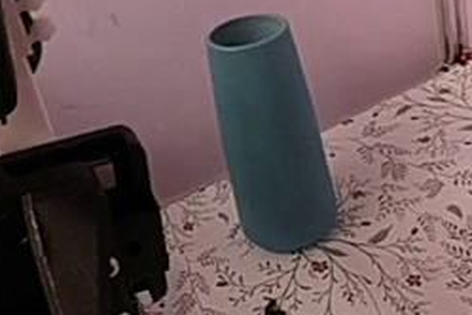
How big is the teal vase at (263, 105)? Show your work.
Physical size ≈ 22.3 cm
Endpoints: (242, 17), (297, 249)
Size in pixels = √((297 - 242)² + (249 - 17)²) = 238 px
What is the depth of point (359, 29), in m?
0.823
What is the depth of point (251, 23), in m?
0.552
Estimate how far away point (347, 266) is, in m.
0.588
